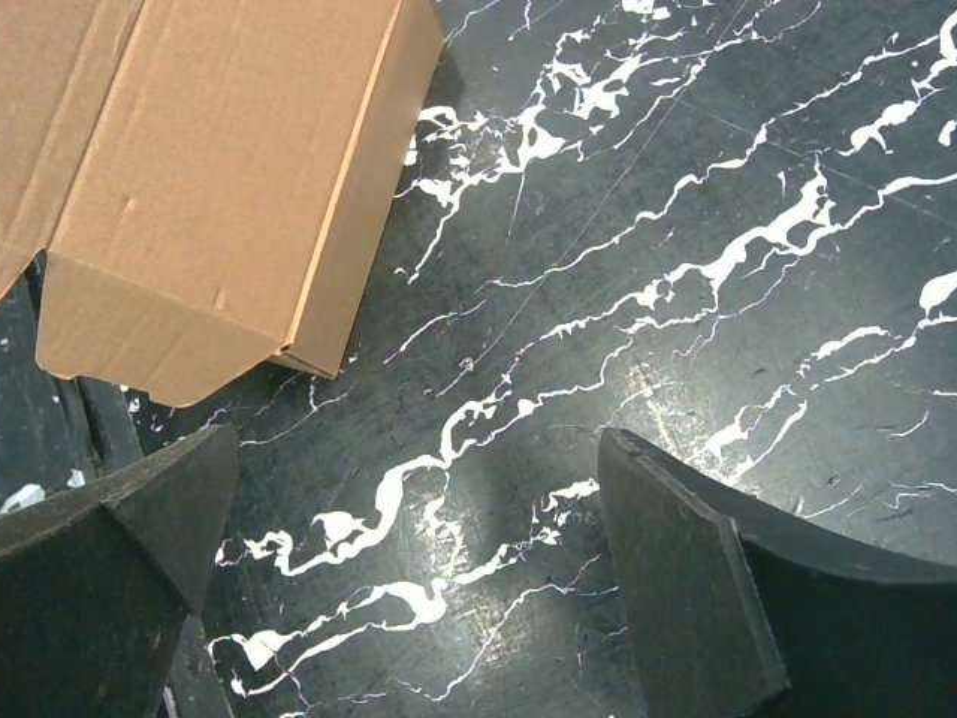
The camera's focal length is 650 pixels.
Prompt: How far laterally do the gripper fingers have to travel to be aligned with the box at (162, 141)? A rough figure will do.
Response: It comes to 8 cm to the left.

Prompt: I'd like the distance from the camera to the box. A rough figure will do.
Response: 21 cm from the camera.

